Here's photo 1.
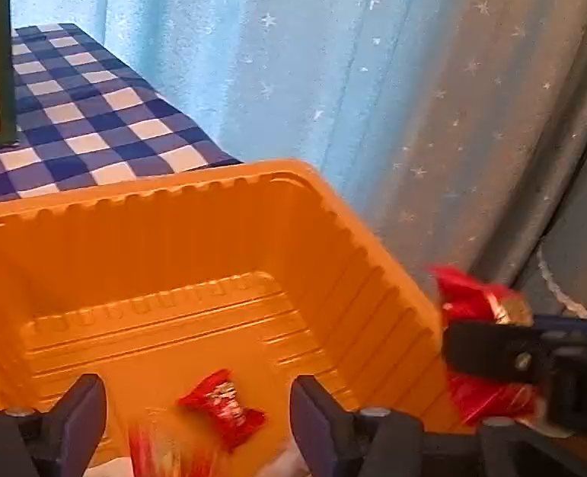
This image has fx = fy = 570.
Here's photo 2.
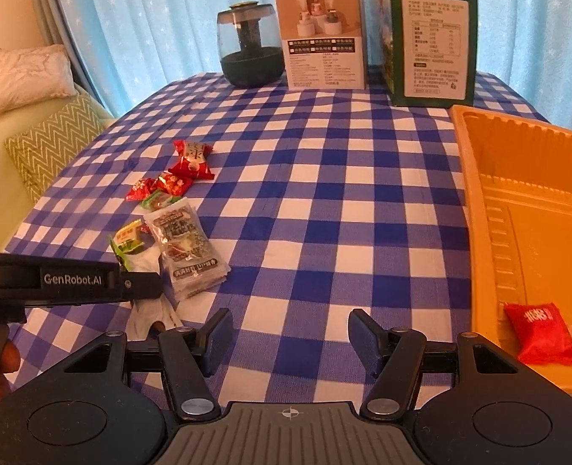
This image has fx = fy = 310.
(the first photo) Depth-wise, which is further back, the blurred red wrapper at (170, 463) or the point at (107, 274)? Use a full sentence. Of the blurred red wrapper at (170, 463) and the point at (107, 274), the one farther from the camera is the point at (107, 274).
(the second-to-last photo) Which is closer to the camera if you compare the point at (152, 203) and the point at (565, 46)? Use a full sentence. For the point at (152, 203) versus the point at (565, 46), closer to the camera is the point at (152, 203).
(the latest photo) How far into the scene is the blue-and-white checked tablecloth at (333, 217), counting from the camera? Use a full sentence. The blue-and-white checked tablecloth at (333, 217) sits 270 mm from the camera.
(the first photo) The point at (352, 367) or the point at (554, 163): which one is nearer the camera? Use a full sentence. Of the point at (352, 367) and the point at (554, 163), the shallower in depth is the point at (352, 367).
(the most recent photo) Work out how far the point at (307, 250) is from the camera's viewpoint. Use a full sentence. The image puts the point at (307, 250) at a depth of 248 mm.
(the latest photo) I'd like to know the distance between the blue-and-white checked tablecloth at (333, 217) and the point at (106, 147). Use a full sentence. A string stretched from the blue-and-white checked tablecloth at (333, 217) to the point at (106, 147) would measure 423 mm.
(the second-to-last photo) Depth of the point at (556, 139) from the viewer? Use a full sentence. From the lens, the point at (556, 139) is about 1081 mm away.
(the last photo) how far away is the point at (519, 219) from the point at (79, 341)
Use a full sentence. In the real scene, the point at (79, 341) and the point at (519, 219) are separated by 399 mm, point to point.
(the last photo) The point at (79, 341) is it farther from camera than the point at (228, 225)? no
